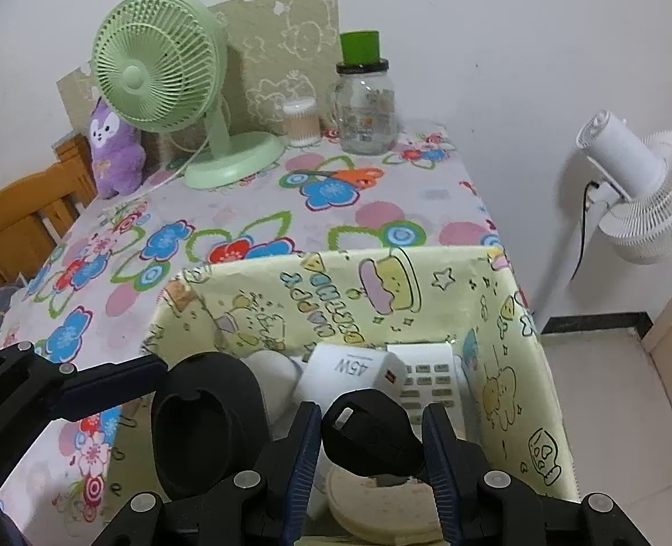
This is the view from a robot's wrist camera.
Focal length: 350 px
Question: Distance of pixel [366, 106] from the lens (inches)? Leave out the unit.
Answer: 17.5

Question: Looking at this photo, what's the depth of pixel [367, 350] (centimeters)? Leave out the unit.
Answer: 19.6

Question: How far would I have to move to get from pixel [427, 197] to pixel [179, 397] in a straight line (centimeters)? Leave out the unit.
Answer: 35.0

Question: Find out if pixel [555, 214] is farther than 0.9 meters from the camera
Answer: no

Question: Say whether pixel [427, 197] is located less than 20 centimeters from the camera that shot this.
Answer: no

